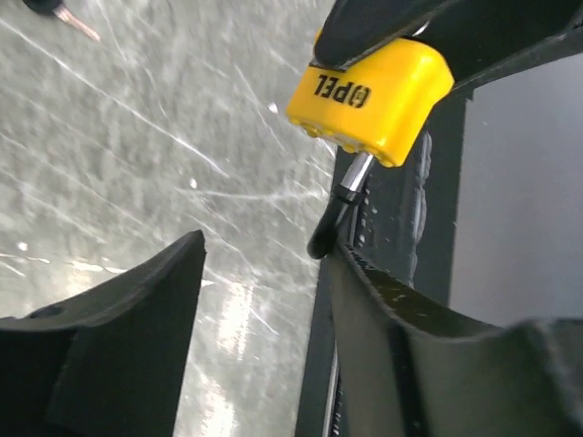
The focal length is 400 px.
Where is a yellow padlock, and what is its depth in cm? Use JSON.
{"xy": [370, 107], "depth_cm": 12.0}
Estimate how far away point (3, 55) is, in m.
0.313
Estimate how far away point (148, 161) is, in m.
0.343
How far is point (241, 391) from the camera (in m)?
0.356
